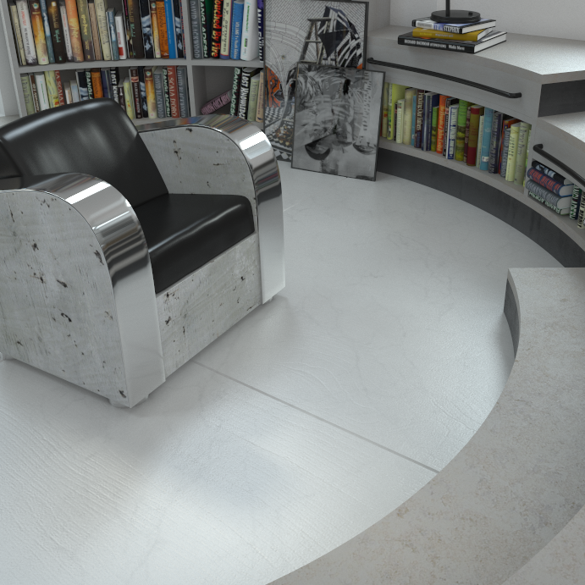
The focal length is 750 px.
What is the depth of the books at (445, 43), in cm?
354.0
